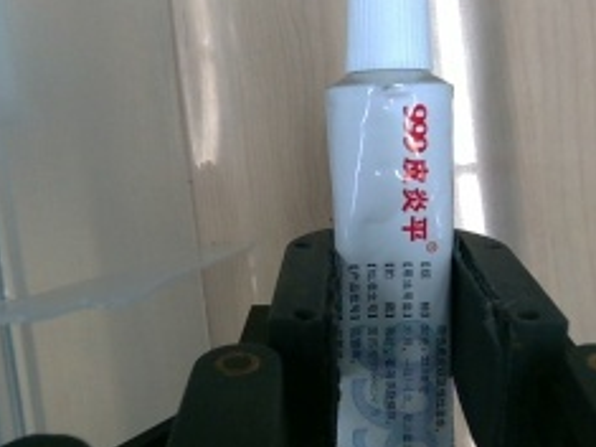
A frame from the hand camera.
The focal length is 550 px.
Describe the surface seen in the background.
It is a pale surface with a light wood-like grain.
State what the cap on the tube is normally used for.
Closing and sealing the tube
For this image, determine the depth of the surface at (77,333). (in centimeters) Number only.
17.3
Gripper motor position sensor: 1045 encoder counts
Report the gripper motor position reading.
1045 encoder counts
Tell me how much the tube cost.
I can't tell the tube's price from the photo.
